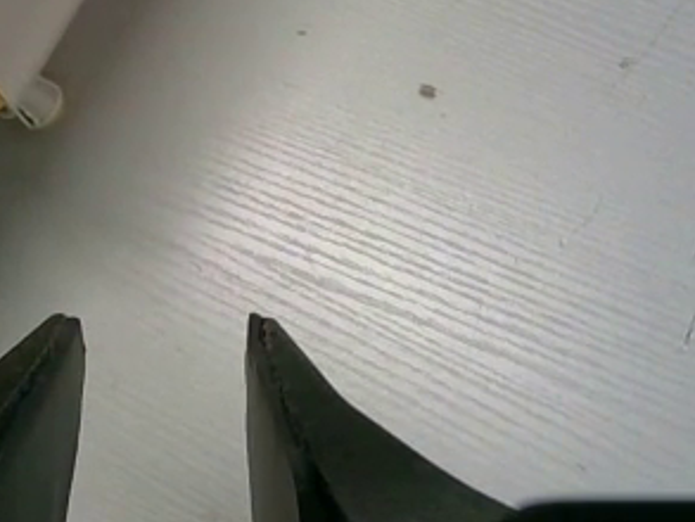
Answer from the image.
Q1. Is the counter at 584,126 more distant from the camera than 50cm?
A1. no

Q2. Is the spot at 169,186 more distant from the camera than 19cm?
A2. yes

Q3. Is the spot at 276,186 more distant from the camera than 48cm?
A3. no

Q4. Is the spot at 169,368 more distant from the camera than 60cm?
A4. no

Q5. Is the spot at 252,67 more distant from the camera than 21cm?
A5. yes

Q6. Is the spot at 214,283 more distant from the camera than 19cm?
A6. yes

